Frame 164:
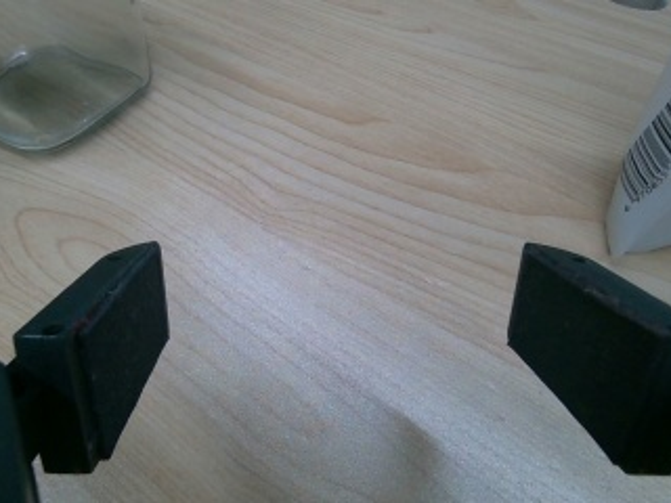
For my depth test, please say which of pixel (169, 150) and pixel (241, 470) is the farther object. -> Pixel (169, 150)
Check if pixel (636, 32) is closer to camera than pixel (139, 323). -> No
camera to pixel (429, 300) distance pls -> Roughly 14.9 centimeters
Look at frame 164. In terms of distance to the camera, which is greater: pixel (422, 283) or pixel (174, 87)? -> Pixel (174, 87)
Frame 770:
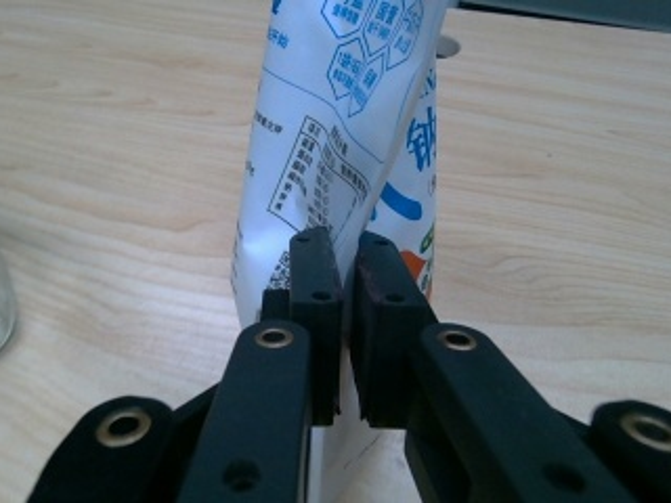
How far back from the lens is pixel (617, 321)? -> Roughly 20.4 centimeters
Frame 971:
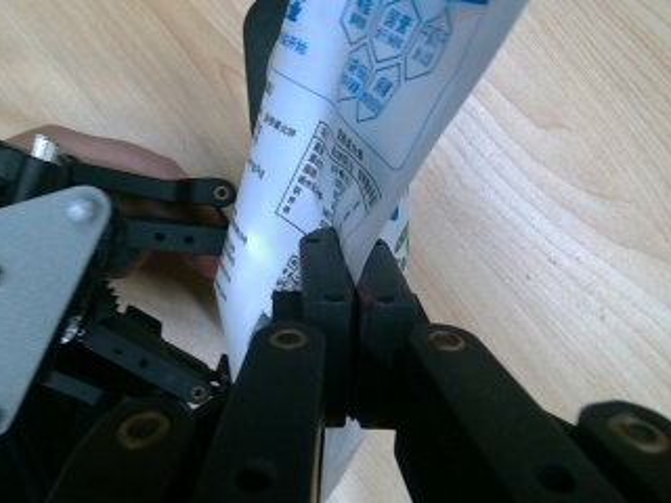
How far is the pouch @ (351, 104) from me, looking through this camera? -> Roughly 10.0 centimeters
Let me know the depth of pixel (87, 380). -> Roughly 15.4 centimeters
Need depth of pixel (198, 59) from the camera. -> Roughly 25.7 centimeters
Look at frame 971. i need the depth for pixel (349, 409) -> Roughly 8.6 centimeters
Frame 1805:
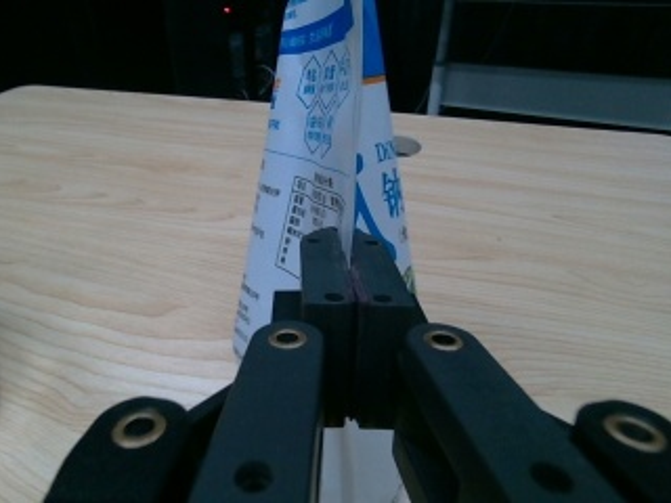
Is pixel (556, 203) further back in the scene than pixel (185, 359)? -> Yes
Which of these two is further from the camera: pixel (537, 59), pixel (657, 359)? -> Pixel (537, 59)
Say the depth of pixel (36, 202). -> Roughly 35.2 centimeters
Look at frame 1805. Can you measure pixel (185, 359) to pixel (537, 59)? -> Roughly 154.6 centimeters
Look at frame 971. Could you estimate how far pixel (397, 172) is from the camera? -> Roughly 8.8 centimeters
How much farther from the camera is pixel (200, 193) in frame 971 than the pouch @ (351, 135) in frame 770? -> 6.1 centimeters
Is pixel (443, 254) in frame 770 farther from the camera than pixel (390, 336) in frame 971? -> Yes
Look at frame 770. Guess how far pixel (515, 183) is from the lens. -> Roughly 26.5 centimeters
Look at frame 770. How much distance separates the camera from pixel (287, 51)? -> Roughly 11.1 centimeters
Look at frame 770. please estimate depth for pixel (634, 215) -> Roughly 25.1 centimeters
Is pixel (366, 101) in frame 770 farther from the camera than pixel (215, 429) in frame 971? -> Yes
